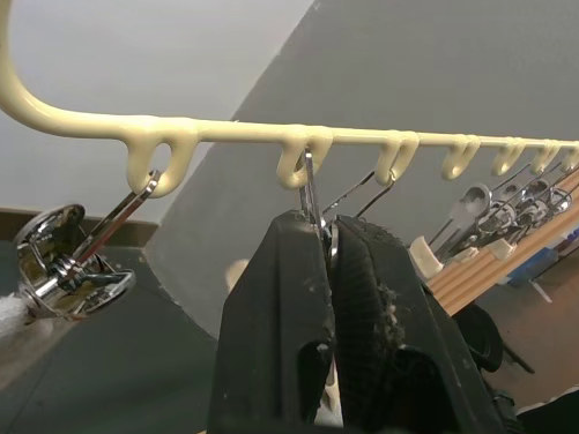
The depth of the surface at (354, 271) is 0.079 metres.
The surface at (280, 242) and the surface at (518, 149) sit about 0.159 metres from each other.
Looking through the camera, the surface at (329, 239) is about 0.093 metres away.
